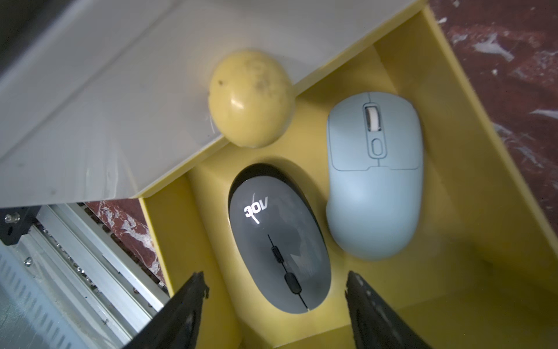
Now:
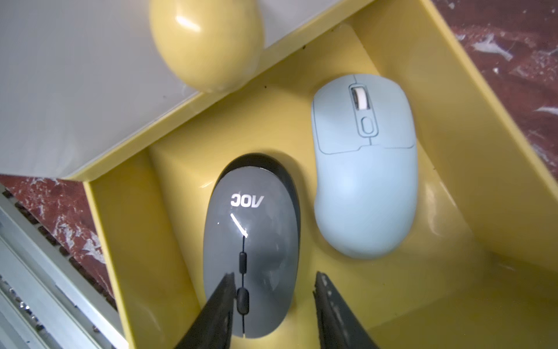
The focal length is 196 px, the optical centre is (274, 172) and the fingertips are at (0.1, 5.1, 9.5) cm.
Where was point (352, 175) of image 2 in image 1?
[361, 191]
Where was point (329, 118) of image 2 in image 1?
[343, 136]
